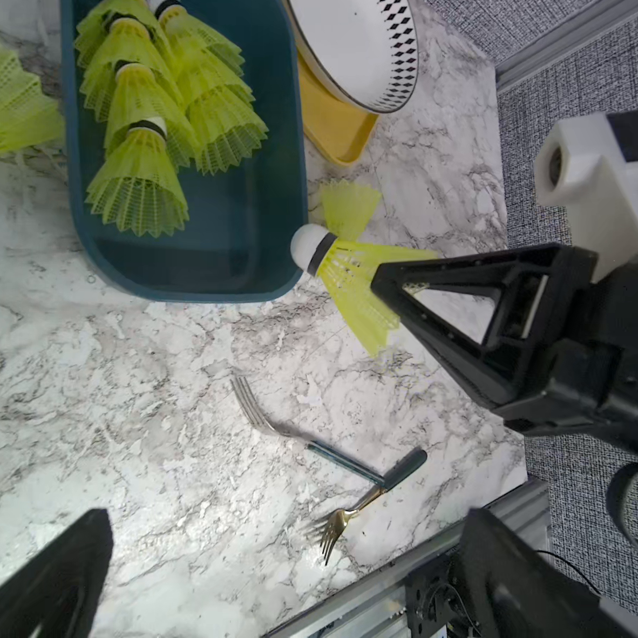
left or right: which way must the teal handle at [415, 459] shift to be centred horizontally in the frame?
Left

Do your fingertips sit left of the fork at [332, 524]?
Yep

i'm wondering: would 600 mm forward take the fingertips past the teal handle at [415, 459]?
Yep

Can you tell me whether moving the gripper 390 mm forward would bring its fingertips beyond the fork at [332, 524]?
Yep

